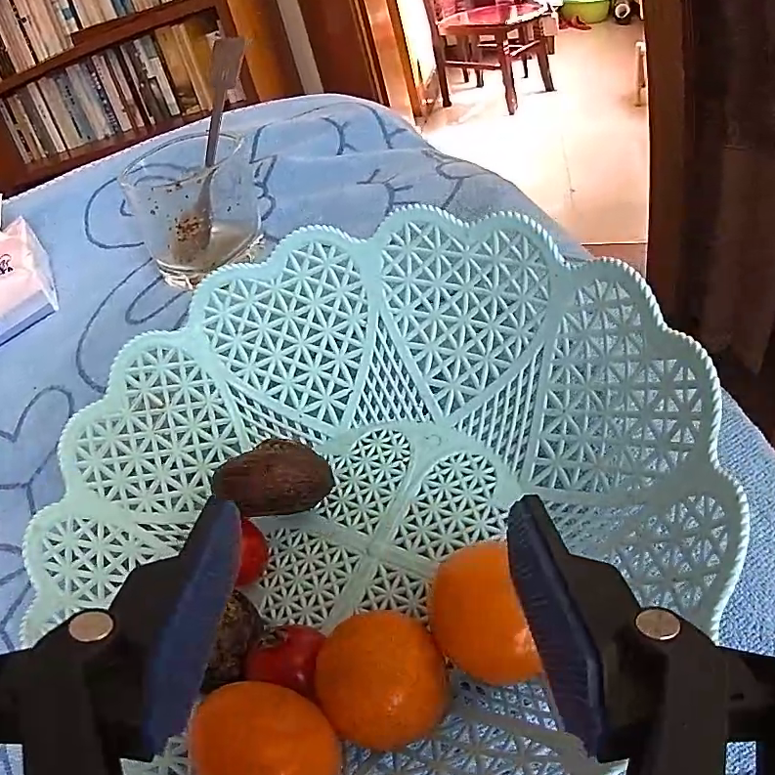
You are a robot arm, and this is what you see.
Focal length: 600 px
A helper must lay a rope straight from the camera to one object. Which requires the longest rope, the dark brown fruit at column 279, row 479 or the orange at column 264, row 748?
The dark brown fruit
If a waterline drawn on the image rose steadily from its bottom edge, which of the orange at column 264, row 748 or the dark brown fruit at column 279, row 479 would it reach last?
The dark brown fruit
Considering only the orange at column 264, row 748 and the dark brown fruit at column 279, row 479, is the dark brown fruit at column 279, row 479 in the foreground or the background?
The background
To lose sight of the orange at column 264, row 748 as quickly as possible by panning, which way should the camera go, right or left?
Right
